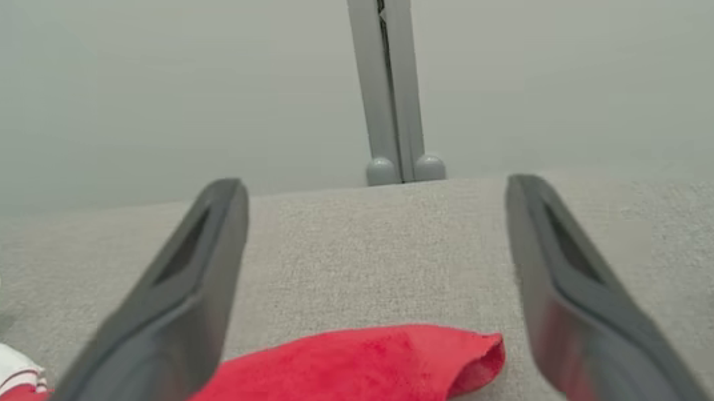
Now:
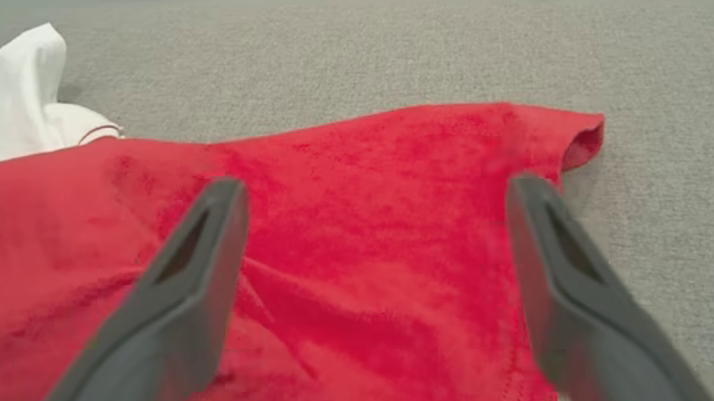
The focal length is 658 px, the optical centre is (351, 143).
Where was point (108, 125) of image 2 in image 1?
[28, 369]
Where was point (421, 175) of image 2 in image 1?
out of view
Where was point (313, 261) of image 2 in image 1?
out of view
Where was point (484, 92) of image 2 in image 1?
[399, 305]
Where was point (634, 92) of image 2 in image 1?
hidden
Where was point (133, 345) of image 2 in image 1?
on the gripper
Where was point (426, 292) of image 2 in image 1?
out of view
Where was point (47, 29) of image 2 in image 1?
out of view
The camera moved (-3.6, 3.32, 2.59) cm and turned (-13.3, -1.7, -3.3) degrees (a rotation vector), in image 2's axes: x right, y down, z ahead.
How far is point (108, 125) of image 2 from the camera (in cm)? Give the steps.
Same point in image 1: (28, 369)
Lens distortion: small
Corrected for the turn = (28, 369) rotated by (13.3, 1.7, 3.3) degrees = (59, 189)
Parallax in y = 189 - 125 = 64 px
Pixels from centre = 189 - 143 = 46 px
Depth = (focal length * move down - pixels from centre * move ahead) / parallax = (658 * 3.32 - 46 * 2.59) / 64 = (2184.56 - 119.14) / 64 = 2065.42 / 64 = 32.3 cm
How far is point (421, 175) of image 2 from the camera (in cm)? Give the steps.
Same point in image 1: out of view, so can't triangulate
Estimated depth: about 28.2 cm
